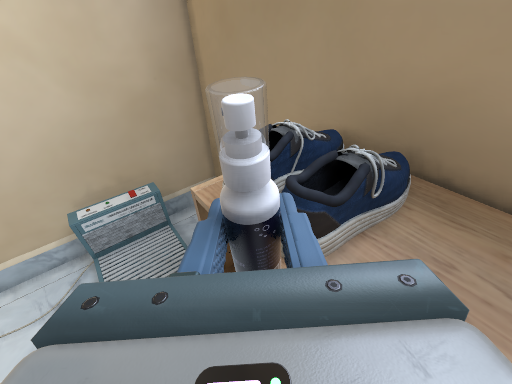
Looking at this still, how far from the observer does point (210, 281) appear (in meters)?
0.07

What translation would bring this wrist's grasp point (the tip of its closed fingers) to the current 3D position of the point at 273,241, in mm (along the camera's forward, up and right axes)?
(-28, -18, 12)

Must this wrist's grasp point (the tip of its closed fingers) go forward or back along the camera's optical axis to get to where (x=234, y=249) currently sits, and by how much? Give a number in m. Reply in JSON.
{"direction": "back", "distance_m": 0.023}

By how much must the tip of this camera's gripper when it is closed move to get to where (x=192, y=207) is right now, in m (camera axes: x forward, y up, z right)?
(1.091, -0.072, -0.337)

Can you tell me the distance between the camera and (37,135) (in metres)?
0.76

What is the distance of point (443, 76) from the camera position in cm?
35.8

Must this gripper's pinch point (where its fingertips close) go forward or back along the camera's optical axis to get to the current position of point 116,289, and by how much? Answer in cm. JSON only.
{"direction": "back", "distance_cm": 9.1}

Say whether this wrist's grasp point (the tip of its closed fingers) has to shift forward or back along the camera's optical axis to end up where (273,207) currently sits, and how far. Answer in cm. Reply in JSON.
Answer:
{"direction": "back", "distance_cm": 4.3}

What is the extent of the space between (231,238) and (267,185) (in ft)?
0.13

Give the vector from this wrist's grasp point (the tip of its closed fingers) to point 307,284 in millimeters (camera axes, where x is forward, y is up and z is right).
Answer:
(-95, -16, 17)

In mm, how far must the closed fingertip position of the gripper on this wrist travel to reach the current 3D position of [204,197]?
259

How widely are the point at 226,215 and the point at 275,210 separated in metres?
0.03

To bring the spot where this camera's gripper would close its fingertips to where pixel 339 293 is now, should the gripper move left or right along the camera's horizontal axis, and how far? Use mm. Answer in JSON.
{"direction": "right", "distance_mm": 25}

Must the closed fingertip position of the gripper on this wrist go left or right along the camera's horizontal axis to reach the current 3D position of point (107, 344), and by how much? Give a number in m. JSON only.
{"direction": "left", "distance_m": 0.034}

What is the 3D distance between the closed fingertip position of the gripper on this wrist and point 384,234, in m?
0.25

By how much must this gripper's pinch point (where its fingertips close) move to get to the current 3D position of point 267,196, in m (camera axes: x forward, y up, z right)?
(-0.045, 0.009, 0.008)

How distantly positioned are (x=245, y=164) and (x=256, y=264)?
0.225 ft

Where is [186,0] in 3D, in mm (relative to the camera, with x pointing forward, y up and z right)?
(836, 682, -247)

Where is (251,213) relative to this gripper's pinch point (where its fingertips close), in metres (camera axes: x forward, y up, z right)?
(-0.047, 0.001, 0.000)

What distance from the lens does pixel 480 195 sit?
0.38m
